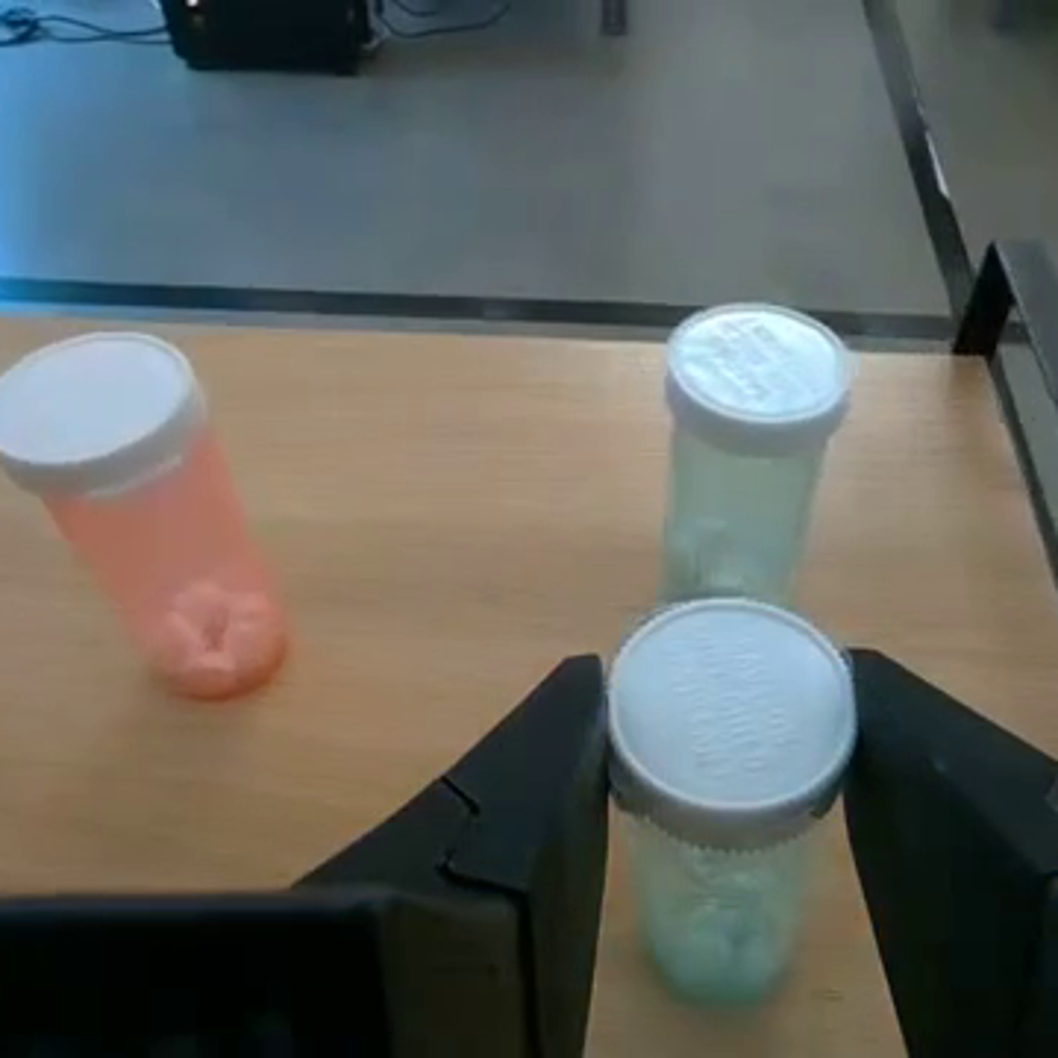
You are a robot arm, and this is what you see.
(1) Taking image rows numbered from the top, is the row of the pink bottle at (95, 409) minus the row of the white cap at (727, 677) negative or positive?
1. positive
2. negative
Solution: 2
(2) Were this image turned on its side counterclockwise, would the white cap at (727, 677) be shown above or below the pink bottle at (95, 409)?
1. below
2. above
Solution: 2
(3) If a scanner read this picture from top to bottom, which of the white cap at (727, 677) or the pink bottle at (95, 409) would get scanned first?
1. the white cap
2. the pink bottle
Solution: 2
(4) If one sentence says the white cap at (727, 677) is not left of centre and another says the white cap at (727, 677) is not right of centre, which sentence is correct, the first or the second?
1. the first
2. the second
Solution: 1
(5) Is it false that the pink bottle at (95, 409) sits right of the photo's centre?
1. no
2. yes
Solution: 2
